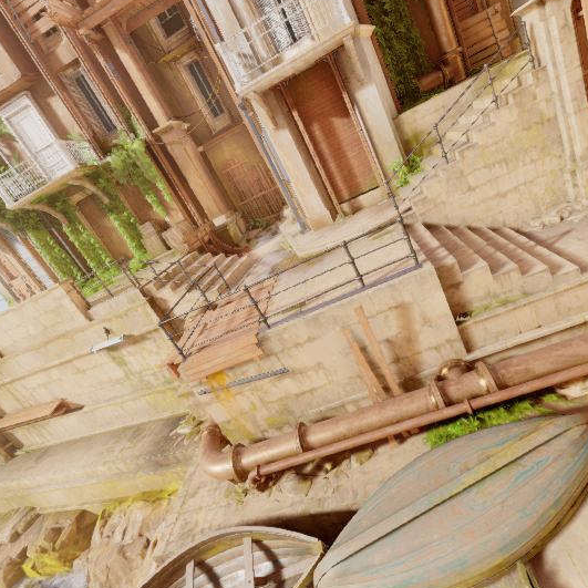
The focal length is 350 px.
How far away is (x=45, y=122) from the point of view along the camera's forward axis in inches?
587

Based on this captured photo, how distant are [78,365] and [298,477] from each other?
31.9 ft

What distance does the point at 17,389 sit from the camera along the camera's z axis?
597 inches

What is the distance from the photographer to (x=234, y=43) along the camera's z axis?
9698mm

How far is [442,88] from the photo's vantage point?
10649 millimetres

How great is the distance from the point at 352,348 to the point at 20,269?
65.1ft

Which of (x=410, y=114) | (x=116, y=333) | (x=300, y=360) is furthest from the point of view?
(x=116, y=333)

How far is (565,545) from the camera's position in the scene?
15.7ft

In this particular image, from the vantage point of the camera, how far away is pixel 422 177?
9.15 metres

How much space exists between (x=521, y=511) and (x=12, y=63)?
66.5 feet

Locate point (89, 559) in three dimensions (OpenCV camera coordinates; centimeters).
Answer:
(-647, 843, 1220)

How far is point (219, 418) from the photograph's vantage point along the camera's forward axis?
7910mm

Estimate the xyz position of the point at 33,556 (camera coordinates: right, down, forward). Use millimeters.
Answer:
(-8841, 8932, 13208)

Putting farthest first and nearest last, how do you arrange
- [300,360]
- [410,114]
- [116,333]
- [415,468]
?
[116,333]
[410,114]
[300,360]
[415,468]

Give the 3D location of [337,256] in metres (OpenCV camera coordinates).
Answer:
(1.12, -0.97, 8.88)

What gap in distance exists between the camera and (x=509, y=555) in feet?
15.7

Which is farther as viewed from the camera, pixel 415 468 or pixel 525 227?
pixel 525 227

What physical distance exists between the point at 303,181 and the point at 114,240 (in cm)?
1070

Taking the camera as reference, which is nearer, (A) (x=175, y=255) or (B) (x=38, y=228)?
(A) (x=175, y=255)

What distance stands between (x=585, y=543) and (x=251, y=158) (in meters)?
16.0

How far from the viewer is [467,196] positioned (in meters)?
8.30

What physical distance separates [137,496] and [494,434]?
37.3 ft
